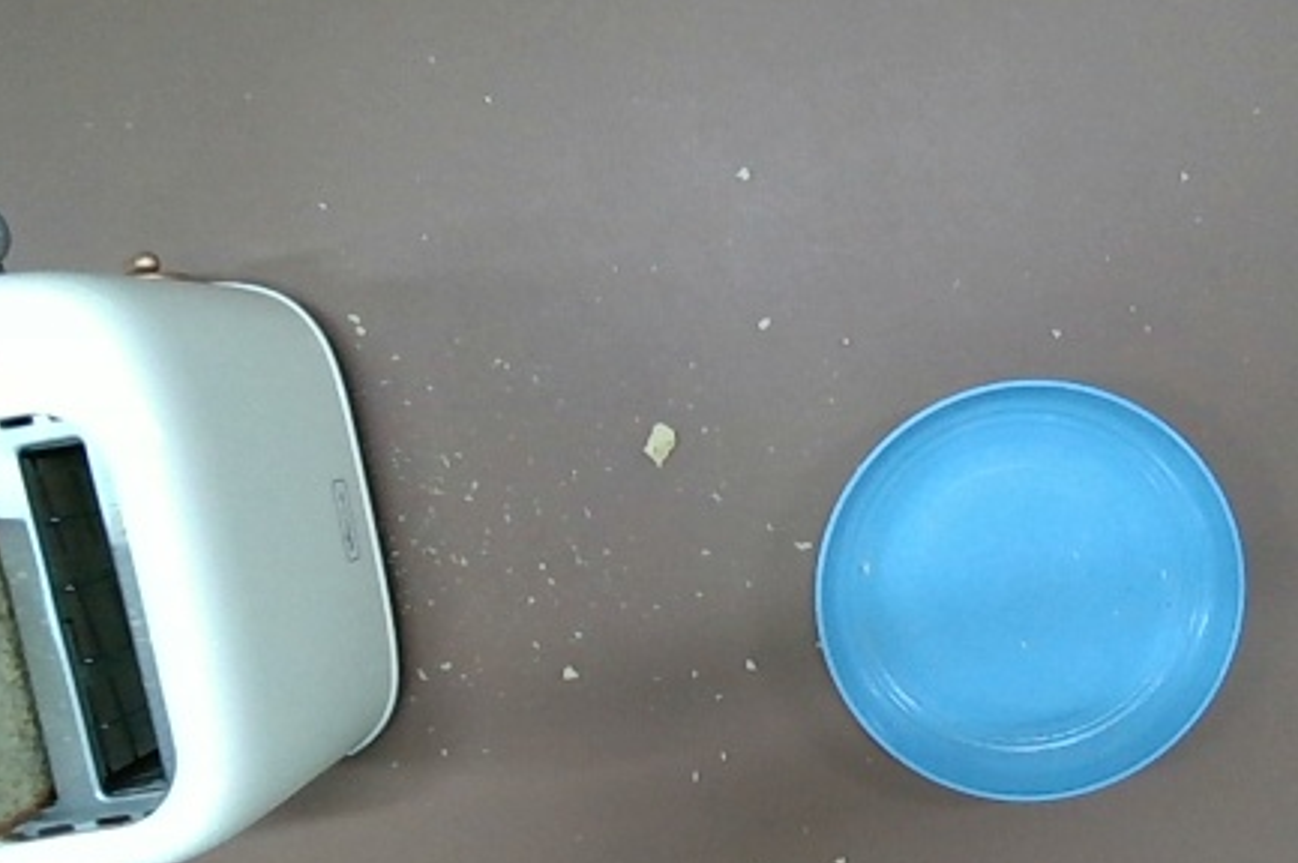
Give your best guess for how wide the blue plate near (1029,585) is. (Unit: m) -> 0.198 m.
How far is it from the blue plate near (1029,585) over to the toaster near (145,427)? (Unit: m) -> 0.375 m.
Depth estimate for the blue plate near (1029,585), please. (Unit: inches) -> 21.8 in.
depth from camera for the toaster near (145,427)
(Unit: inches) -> 15.8 in.
